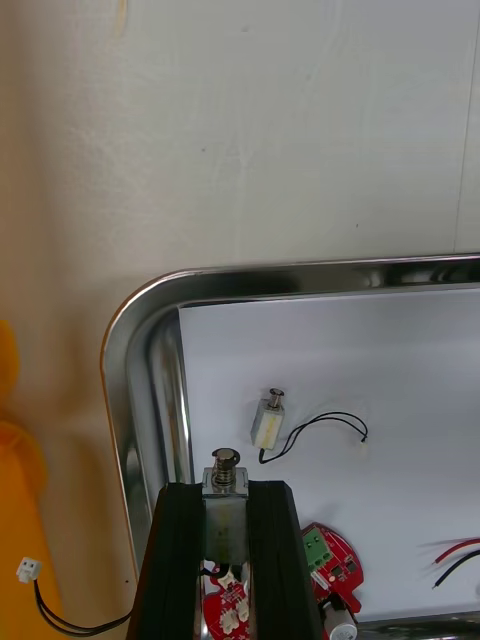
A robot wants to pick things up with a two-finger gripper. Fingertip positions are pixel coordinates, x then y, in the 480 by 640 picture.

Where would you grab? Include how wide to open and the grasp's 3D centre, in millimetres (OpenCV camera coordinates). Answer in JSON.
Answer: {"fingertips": [[230, 418], [298, 427]], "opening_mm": 34, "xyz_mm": [17, 55, 192]}

